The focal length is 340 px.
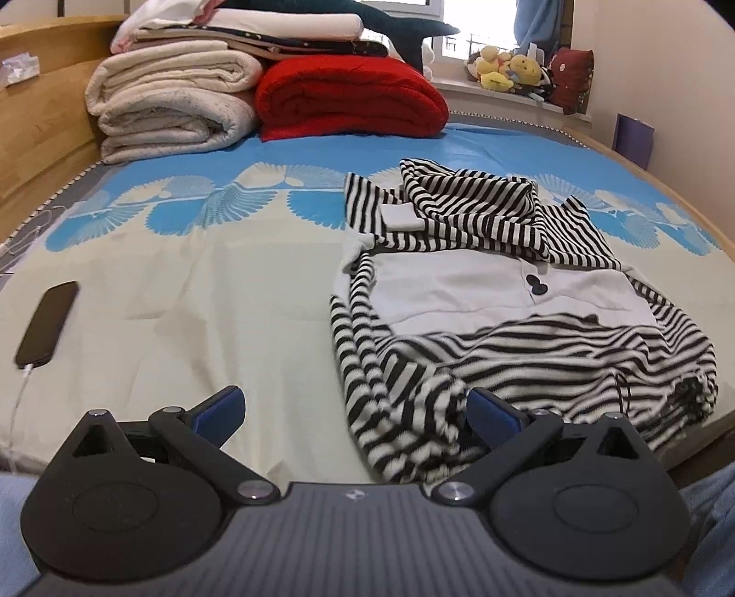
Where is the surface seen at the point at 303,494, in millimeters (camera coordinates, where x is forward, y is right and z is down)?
(59, -10, 36)

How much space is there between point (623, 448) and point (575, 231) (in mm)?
558

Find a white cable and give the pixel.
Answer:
[19,400]

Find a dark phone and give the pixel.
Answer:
[47, 324]

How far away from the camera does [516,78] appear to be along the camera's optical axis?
1271 millimetres

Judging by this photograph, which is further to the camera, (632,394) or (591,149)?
(591,149)

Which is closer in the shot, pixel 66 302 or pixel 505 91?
pixel 66 302

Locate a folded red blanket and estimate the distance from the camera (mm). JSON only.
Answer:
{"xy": [349, 104], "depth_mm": 864}

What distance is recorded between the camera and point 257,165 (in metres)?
0.70

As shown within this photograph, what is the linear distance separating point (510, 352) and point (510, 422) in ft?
0.79

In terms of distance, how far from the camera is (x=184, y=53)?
2.372ft

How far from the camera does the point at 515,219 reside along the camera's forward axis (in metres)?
0.47

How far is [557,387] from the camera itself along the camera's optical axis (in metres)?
0.28

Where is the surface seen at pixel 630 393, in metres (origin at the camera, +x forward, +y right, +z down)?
(0.247, 0.264, 0.083)

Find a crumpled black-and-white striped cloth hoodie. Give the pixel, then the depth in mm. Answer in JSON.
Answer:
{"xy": [515, 317], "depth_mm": 347}

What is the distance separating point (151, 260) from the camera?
17.49 inches

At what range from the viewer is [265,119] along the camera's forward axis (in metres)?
0.87

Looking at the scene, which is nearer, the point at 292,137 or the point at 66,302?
the point at 66,302

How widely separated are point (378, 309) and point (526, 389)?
173mm

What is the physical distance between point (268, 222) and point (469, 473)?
517mm

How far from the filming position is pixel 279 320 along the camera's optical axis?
1.171 ft

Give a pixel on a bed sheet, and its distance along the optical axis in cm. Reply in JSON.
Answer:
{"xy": [193, 294], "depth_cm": 38.3}
